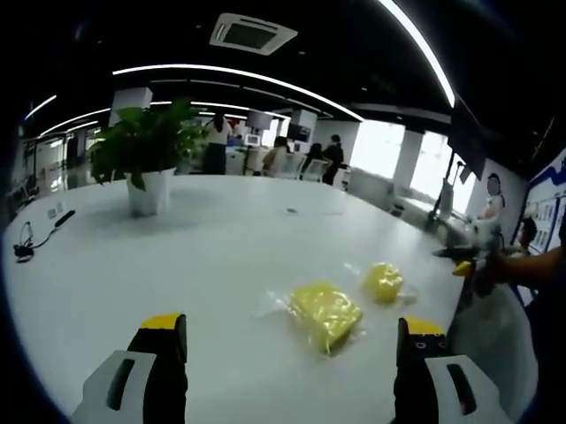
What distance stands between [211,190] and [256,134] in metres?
3.067

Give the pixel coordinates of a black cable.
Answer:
[24, 252]

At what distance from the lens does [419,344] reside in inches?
2.54

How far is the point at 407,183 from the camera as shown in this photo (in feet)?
13.705

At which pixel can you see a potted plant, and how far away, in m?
[145,154], 0.321 m

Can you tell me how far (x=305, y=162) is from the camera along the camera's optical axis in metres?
3.042

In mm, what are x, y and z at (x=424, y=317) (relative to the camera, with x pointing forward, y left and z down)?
(277, -263, 174)

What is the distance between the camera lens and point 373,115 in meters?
4.414

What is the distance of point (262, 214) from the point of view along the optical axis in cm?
57.9

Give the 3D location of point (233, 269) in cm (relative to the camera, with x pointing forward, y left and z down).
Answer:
(31.8, 10.6, 7.0)

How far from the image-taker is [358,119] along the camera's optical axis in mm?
4841

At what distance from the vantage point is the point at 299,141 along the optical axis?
11.977ft

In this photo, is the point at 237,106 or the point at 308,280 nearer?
the point at 308,280

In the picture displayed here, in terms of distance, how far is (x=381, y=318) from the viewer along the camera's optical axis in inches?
10.72

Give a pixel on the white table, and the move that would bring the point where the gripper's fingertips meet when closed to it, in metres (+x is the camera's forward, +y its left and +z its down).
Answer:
[203, 266], offset (0.181, 0.156, 0.013)

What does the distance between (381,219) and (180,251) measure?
2.810 ft

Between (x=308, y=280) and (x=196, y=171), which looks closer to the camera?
(x=308, y=280)

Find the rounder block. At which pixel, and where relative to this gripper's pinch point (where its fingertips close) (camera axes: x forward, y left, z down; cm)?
(383, 280), offset (18.6, -17.0, 4.2)

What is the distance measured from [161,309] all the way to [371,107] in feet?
17.672

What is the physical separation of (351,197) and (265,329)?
1097 mm

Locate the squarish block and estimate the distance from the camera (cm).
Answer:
(325, 311), 22.1 cm

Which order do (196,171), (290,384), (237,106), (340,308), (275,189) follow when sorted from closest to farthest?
(290,384) < (340,308) < (275,189) < (196,171) < (237,106)
